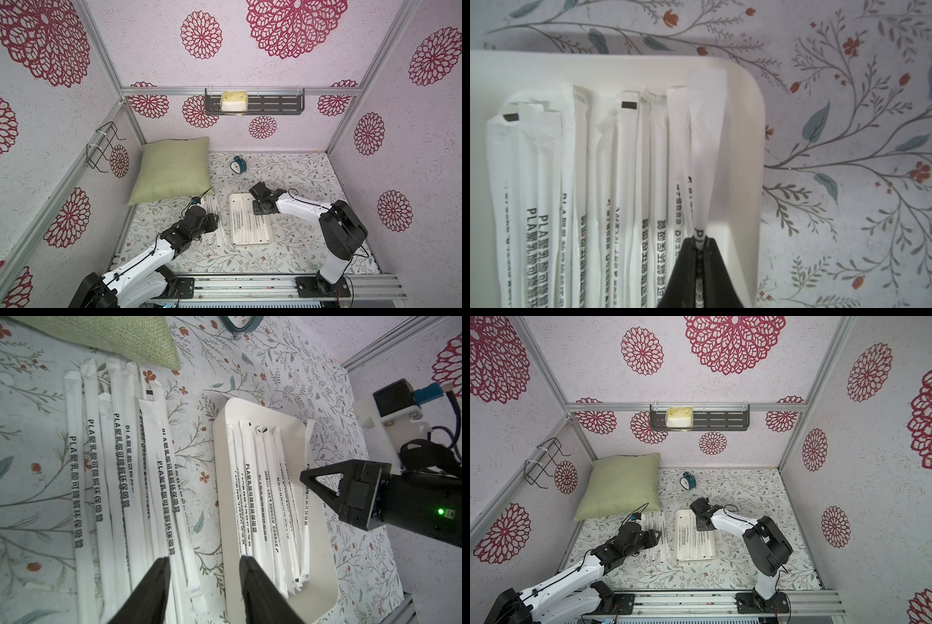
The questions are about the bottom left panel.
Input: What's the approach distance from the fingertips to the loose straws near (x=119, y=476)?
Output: About 3.3 in, forward only.
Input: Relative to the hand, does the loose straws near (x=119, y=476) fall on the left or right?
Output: Going by the photo, left.
